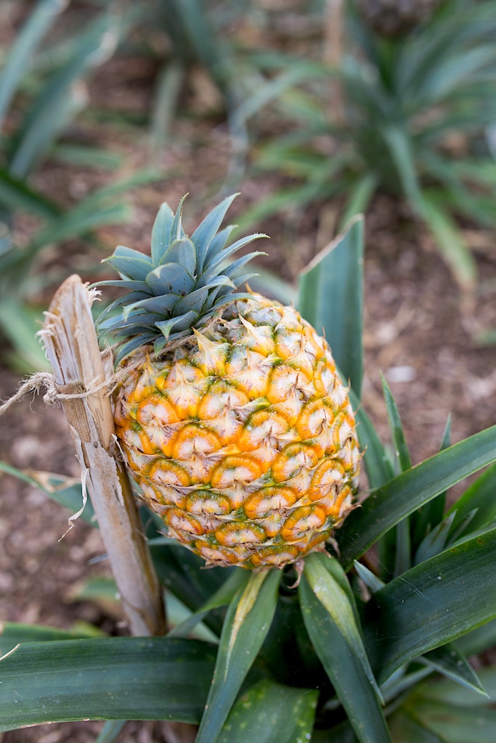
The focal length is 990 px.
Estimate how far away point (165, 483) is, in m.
0.52
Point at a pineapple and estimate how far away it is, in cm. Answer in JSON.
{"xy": [225, 401], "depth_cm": 50.4}
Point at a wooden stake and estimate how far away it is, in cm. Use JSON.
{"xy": [97, 453], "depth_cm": 53.6}
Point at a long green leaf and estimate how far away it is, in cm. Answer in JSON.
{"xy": [338, 300], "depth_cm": 66.3}
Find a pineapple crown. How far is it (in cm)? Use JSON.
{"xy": [174, 280], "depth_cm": 52.0}
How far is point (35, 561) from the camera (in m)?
0.89
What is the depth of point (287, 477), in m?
0.51
